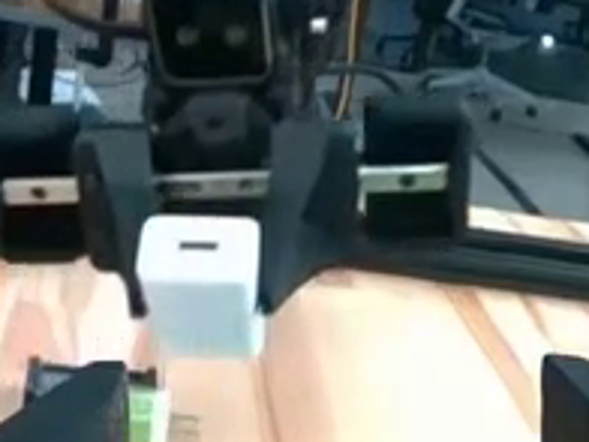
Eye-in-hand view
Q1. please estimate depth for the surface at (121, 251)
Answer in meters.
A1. Maybe 0.329 m.

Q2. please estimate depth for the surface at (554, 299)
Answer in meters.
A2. Maybe 0.716 m.

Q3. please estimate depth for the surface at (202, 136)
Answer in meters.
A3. Maybe 0.370 m.

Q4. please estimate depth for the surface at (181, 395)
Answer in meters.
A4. Maybe 0.494 m.

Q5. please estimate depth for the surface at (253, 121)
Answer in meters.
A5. Maybe 0.371 m.

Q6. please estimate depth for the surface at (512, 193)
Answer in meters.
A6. Maybe 3.508 m.

